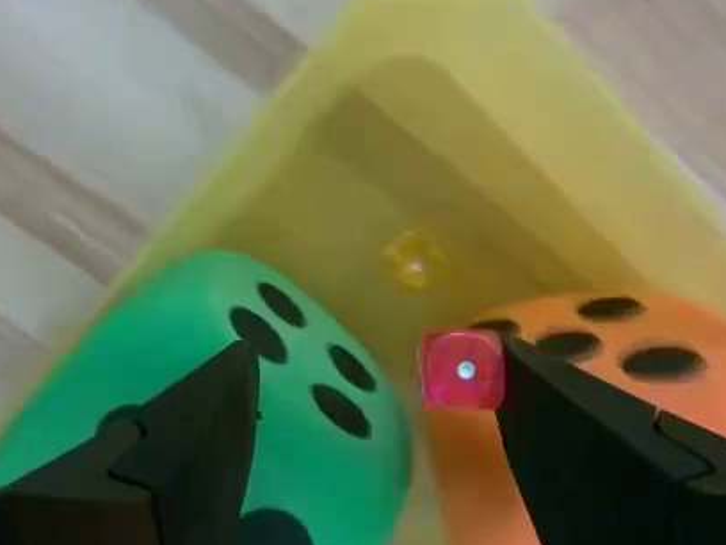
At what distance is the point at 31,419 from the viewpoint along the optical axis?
4.48 inches

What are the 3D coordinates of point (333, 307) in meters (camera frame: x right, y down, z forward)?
(-0.010, 0.011, 0.187)

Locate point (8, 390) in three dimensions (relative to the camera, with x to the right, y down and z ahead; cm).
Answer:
(-12.5, 4.2, 19.6)

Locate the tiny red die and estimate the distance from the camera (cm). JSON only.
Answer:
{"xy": [458, 383], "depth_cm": 10.4}

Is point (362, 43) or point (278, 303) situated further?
point (362, 43)

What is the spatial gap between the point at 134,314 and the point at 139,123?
0.076 meters

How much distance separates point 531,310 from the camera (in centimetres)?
16.3

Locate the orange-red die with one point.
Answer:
(657, 399)

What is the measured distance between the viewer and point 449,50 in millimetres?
165

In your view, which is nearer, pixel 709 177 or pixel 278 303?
pixel 278 303

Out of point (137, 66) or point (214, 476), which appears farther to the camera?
point (137, 66)

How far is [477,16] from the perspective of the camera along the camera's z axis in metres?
0.162

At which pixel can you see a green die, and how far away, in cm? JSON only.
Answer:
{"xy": [319, 472], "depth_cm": 11.5}

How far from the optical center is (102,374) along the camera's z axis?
0.368 feet

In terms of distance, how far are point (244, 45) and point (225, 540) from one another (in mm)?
132

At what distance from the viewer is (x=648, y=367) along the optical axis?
0.414 feet

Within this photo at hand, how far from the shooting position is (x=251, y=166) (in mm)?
174

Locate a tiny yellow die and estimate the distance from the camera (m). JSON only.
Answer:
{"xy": [411, 260], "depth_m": 0.183}

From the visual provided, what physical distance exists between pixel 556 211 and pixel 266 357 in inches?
4.17

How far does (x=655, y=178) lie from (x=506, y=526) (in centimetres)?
11.5

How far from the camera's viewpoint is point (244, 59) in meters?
0.165
